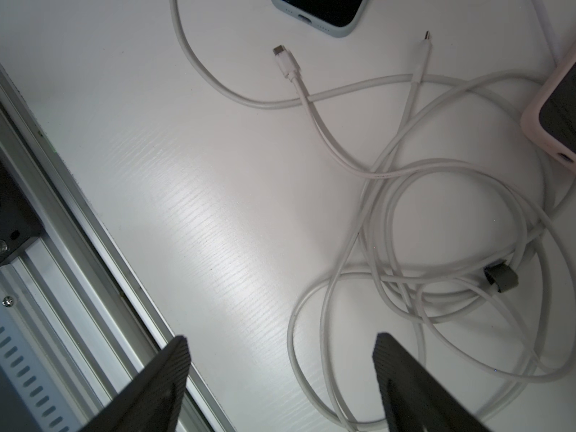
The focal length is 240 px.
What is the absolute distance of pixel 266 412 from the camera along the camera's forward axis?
0.220 metres

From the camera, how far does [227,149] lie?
0.679 ft

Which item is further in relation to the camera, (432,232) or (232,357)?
(232,357)

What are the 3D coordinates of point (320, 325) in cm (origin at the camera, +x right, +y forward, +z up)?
(2.7, 20.8, -8.7)

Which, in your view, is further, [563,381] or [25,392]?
[25,392]

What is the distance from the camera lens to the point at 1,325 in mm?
232

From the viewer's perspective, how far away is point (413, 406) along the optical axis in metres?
0.072

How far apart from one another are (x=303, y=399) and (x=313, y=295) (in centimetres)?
8.8

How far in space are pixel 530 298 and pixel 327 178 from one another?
7.22 inches

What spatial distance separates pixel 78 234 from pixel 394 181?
29.1cm

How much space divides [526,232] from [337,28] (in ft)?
0.688

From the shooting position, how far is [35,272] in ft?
0.745

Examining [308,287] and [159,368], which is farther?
[308,287]

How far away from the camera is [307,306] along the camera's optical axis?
21.1 centimetres

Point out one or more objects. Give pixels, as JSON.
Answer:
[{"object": "charging cable", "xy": [322, 123]}]

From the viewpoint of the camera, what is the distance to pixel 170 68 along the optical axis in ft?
0.674

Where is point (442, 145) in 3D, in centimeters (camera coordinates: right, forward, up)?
(12.2, 19.4, 5.2)

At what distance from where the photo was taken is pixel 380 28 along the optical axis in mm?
191
